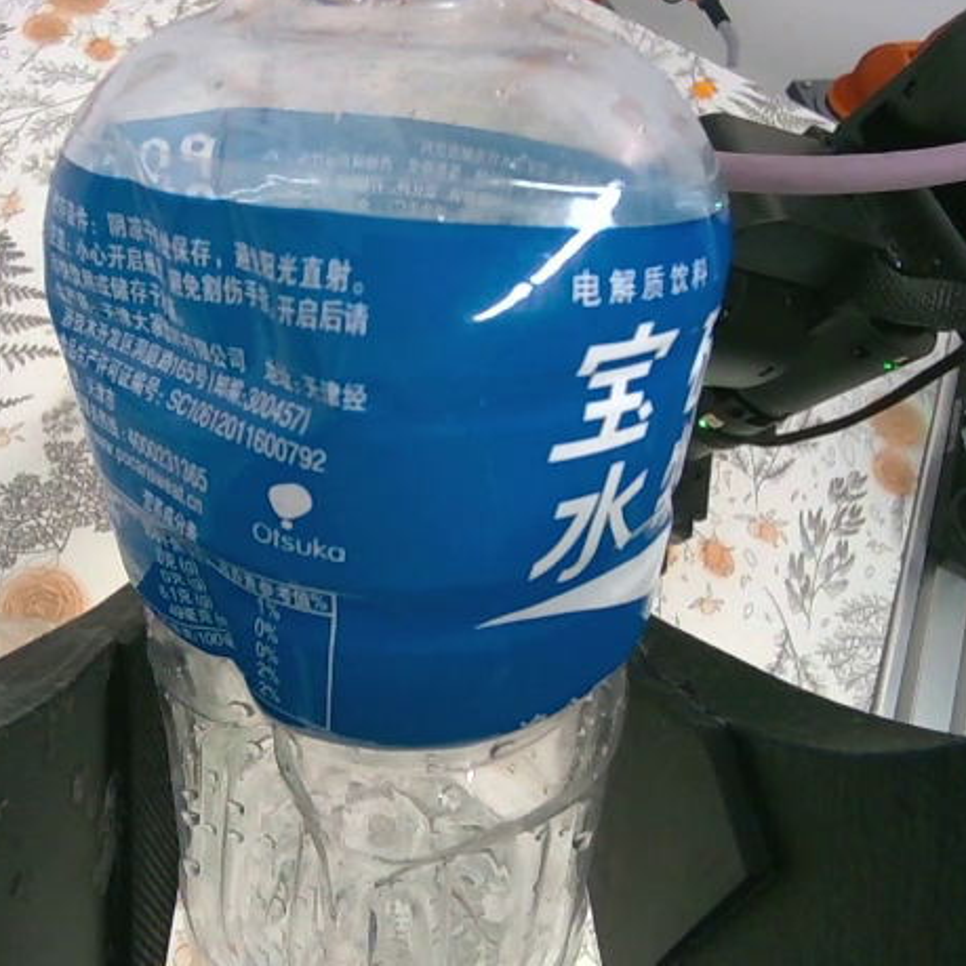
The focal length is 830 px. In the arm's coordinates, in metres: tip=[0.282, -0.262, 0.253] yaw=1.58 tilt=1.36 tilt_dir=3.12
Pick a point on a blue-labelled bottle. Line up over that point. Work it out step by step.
Blue-labelled bottle: pixel (390, 228)
Going straight down, the gripper lands at: (377, 566)
Gap right in the image ≈ -0.012 m
Gap up in the image ≈ -0.013 m (as if seen from straight overhead; perspective puts the point's pixel above the landing spot)
Image right, in the arm's axes = (cos(yaw), sin(yaw)) = (cos(1.58), sin(1.58)) = (-0.009, 1.000)
Image up, in the arm's axes = (-sin(yaw), cos(yaw)) = (-1.000, -0.009)
Move = gap right × image right + gap up × image up = -0.012 × (-0.009, 1.000) + (-0.013) × (-1.000, -0.009) = (0.013, -0.012) m
Goal = tip + move = (0.282, -0.262) + (0.013, -0.012) = (0.295, -0.274) m
Distance to move = √(0.013² + (-0.012)²) = 0.018 m
Already lined up (within 0.02 m)? 0.018 < 0.02, so yes
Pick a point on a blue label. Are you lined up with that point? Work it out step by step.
Blue label: pixel (390, 440)
Going straight down, the gripper lands at: (377, 566)
Gap right in the image ≈ -0.011 m
Gap up in the image ≈ -0.024 m (as if seen from straight overhead; perspective puts the point's pixel above the landing spot)
Image right, in the arm's axes = (cos(yaw), sin(yaw)) = (cos(1.58), sin(1.58)) = (-0.009, 1.000)
Image up, in the arm's axes = (-sin(yaw), cos(yaw)) = (-1.000, -0.009)
Move = gap right × image right + gap up × image up = -0.011 × (-0.009, 1.000) + (-0.024) × (-1.000, -0.009) = (0.024, -0.011) m
Goal = tip + move = (0.282, -0.262) + (0.024, -0.011) = (0.306, -0.273) m
Distance to move = √(0.024² + (-0.011)²) = 0.026 m
Lined up (within 0.02 m)? 0.026 ≥ 0.02, so no
